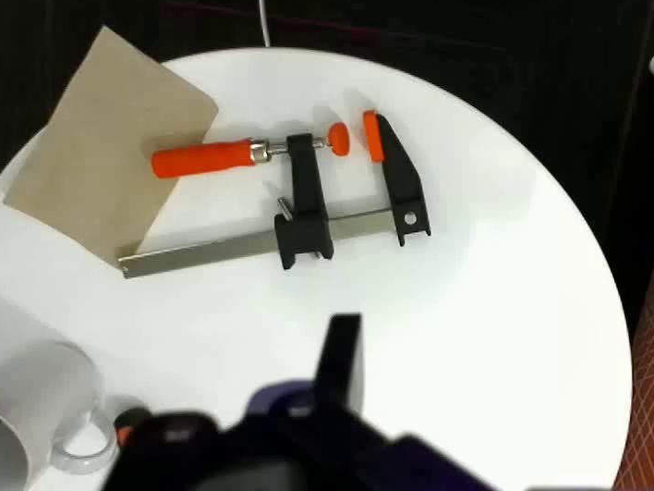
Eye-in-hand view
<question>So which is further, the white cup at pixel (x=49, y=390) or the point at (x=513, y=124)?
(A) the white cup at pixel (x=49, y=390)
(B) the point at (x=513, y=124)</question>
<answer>(B) the point at (x=513, y=124)</answer>
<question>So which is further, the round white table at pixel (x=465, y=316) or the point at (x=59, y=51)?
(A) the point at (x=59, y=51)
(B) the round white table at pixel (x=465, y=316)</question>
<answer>(A) the point at (x=59, y=51)</answer>
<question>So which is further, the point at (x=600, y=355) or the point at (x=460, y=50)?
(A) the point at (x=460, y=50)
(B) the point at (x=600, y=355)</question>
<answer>(A) the point at (x=460, y=50)</answer>
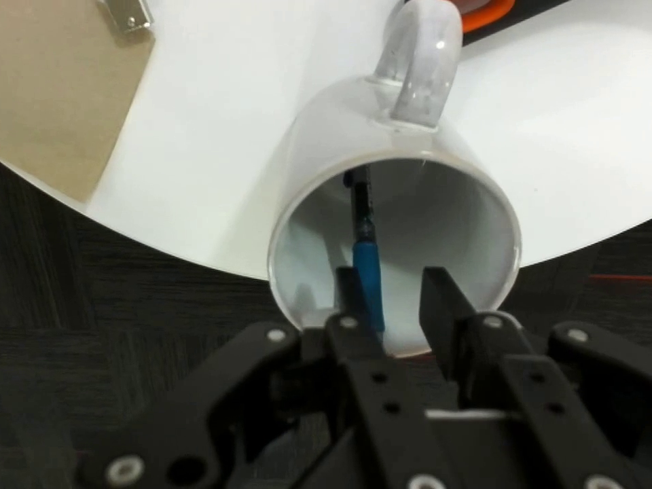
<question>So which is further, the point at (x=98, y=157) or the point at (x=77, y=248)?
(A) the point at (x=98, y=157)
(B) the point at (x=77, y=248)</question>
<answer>(B) the point at (x=77, y=248)</answer>
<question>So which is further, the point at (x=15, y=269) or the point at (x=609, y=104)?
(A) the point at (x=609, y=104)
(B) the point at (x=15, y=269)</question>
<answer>(B) the point at (x=15, y=269)</answer>
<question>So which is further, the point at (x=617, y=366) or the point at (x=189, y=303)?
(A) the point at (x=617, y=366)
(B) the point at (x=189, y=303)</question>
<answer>(B) the point at (x=189, y=303)</answer>
